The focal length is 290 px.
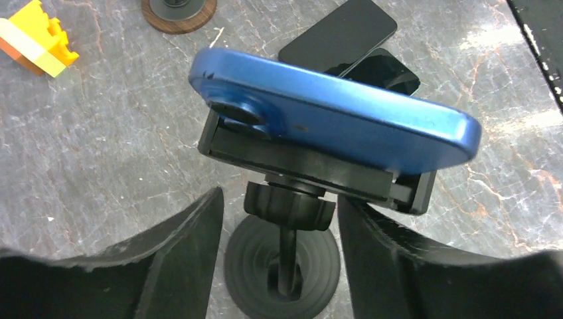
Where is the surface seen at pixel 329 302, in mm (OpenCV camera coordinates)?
(42, 135, 273)

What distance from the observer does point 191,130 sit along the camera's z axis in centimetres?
31.9

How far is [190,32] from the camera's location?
35.2 centimetres

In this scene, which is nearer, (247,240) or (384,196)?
(384,196)

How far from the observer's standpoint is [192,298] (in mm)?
97

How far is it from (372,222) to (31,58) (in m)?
0.388

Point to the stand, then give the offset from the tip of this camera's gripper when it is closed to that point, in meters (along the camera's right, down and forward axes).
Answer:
(285, 266), offset (0.002, 0.023, -0.036)

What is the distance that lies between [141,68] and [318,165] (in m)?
0.325

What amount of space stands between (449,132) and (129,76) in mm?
367

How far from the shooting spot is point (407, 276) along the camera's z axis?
6.7 cm

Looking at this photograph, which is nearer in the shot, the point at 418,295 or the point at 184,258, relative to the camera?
the point at 418,295

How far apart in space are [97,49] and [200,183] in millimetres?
215

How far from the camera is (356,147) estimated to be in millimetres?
76

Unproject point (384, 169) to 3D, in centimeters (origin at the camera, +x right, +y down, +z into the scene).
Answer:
(3.2, 0.3, 9.3)

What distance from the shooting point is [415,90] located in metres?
0.324

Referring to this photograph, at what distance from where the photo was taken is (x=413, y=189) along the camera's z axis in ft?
0.316

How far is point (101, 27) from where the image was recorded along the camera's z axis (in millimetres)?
354

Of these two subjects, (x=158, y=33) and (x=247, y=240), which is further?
(x=158, y=33)
